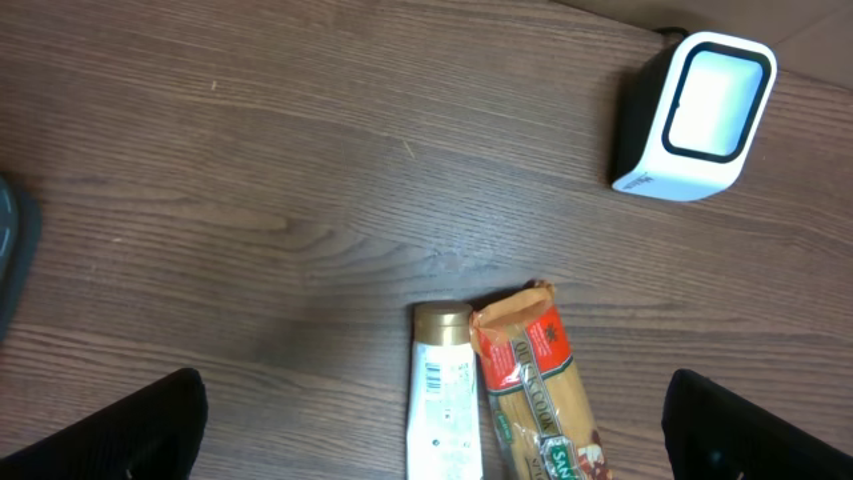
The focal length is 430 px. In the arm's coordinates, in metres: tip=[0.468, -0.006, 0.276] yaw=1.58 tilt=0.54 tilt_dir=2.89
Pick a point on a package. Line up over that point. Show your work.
Package: pixel (543, 419)
Spot straight below the gripper: (376, 300)
Error right in the image ~ 0.133 m
Error up in the image ~ -0.092 m
Image right, in the arm's axes = (cos(yaw), sin(yaw)) = (cos(1.58), sin(1.58)) = (-0.009, 1.000)
Image up, in the arm's axes = (-sin(yaw), cos(yaw)) = (-1.000, -0.009)
Move = error right * image right + error up * image up = 0.133 * (-0.009, 1.000) + (-0.092) * (-1.000, -0.009) = (0.091, 0.134) m
Target = tip + move = (0.468, -0.006) + (0.091, 0.134) = (0.559, 0.128) m
Length of the move = sqrt(0.091**2 + 0.134**2) = 0.162 m
Lined up before moving (within 0.02 m)? 0.162 >= 0.02, so no
